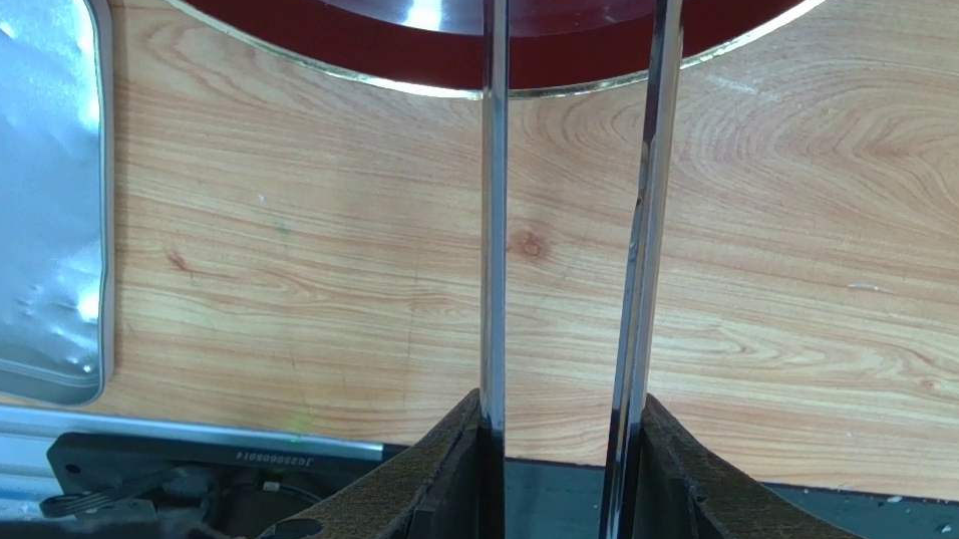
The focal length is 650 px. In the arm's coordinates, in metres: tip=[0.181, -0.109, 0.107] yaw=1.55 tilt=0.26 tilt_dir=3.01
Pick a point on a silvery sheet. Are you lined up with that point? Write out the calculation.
Silvery sheet: at (5, 181)
Where the gripper would land: (556, 210)
Gap right in the image ≈ -0.188 m
Gap up in the image ≈ 0.013 m
Image right, in the arm's axes = (cos(yaw), sin(yaw)) = (cos(1.55), sin(1.55)) = (0.021, 1.000)
Image up, in the arm's axes = (-sin(yaw), cos(yaw)) = (-1.000, 0.021)
Move = gap right × image right + gap up × image up = -0.188 × (0.021, 1.000) + 0.013 × (-1.000, 0.021) = (-0.017, -0.188) m
Target = tip + move = (0.181, -0.109) + (-0.017, -0.188) = (0.164, -0.297) m
Length of the move = √((-0.017)² + (-0.188)²) = 0.189 m
Lined up (within 0.02 m)? 0.189 ≥ 0.02, so no
